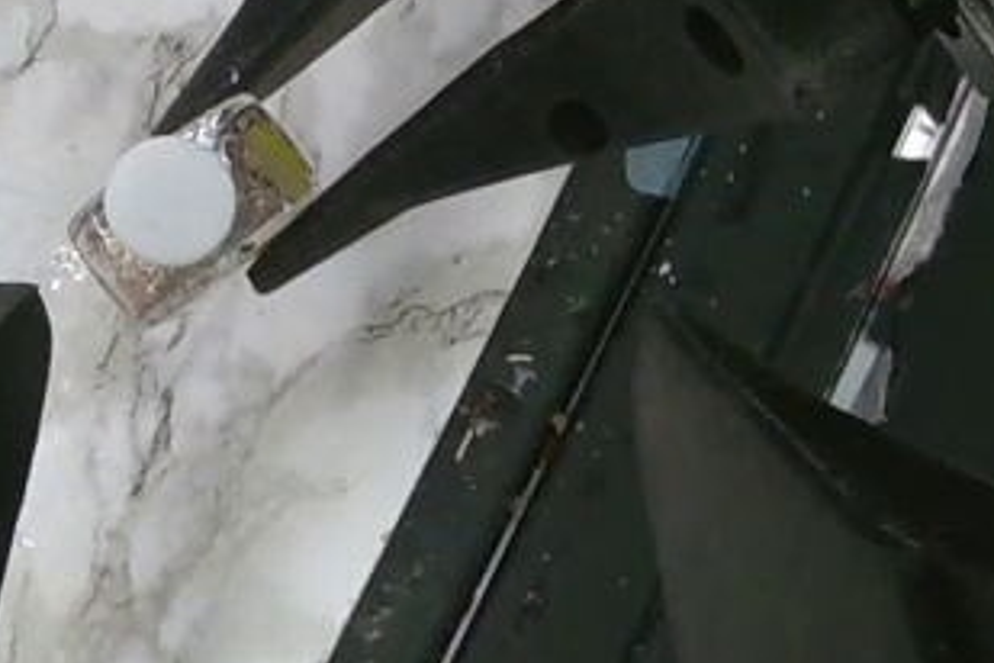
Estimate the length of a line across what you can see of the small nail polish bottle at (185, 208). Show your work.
Actual size ≈ 3.4 cm
Edge pixels: (94, 271), (288, 138)
Size in the image = √((288 - 94)² + (271 - 138)²) = 235 px
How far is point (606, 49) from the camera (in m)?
0.137
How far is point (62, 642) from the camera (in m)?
0.333
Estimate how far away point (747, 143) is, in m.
0.357
